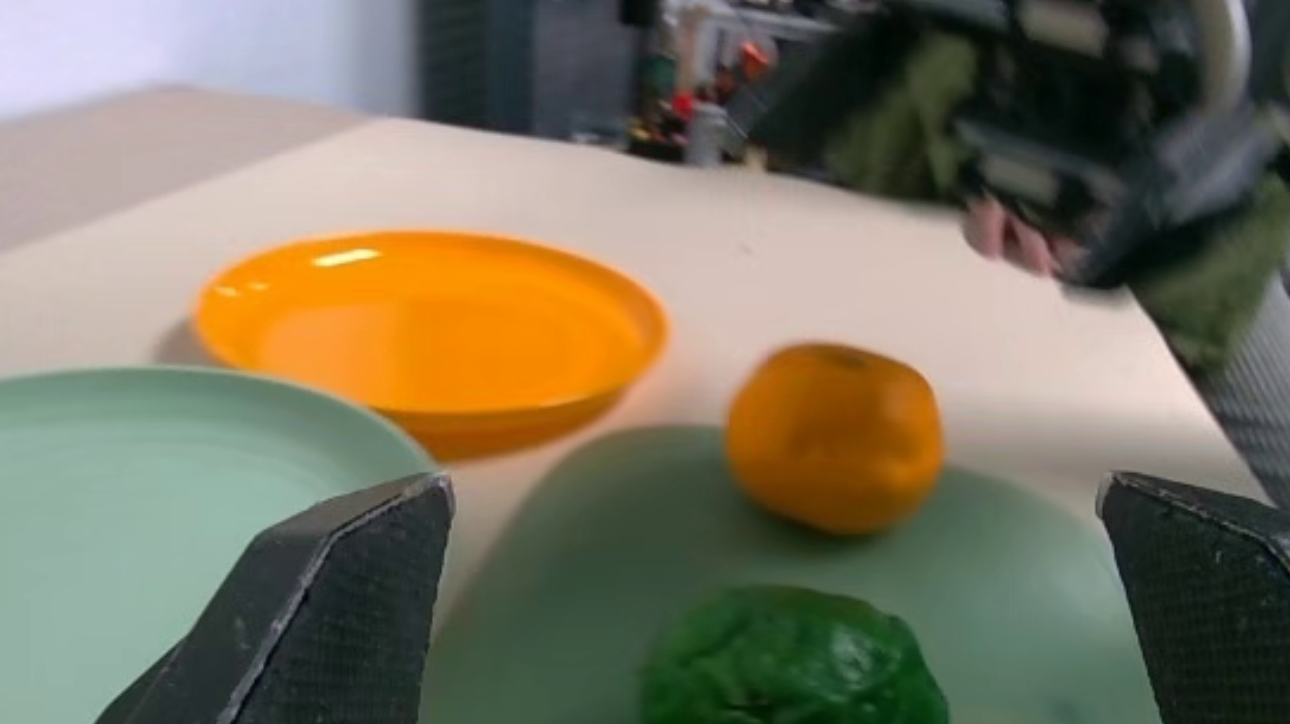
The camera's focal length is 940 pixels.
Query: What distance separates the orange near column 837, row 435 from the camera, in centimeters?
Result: 29.1 cm
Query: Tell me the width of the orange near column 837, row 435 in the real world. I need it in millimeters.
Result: 71 mm
